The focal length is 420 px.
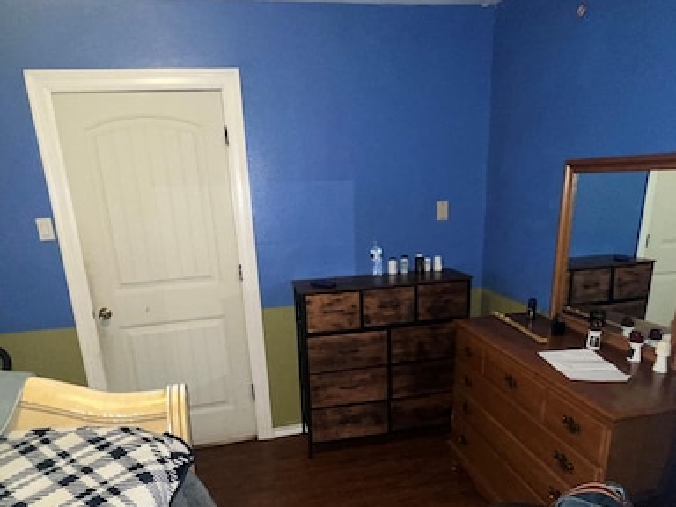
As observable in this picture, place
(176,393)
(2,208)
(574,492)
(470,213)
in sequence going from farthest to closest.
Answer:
(470,213), (2,208), (176,393), (574,492)

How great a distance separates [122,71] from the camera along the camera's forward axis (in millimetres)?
2271

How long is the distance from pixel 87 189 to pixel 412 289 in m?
1.89

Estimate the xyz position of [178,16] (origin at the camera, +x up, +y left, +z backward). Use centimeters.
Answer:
(119, 83, -232)

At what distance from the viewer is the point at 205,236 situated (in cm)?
248

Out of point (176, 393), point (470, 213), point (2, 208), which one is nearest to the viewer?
point (176, 393)

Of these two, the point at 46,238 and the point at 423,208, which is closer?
the point at 46,238

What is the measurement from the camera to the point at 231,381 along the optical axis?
8.60ft

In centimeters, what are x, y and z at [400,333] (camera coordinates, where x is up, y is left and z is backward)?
(-49, -36, -244)

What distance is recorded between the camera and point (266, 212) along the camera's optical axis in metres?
2.53

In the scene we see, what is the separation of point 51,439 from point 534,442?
69.8 inches

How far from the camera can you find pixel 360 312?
2.39 m

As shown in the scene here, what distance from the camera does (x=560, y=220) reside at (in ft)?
7.05

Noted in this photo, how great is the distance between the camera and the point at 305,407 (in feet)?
8.32

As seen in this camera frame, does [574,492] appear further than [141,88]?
No

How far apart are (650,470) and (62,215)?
9.37 feet

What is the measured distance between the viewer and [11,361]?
7.38 ft

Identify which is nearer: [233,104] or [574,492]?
[574,492]

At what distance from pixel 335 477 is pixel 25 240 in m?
2.15

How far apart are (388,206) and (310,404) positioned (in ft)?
4.26

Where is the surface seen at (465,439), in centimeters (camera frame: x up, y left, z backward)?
(-99, -67, -213)

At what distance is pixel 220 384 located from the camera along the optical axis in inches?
103

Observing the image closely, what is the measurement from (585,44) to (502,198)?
33.8 inches
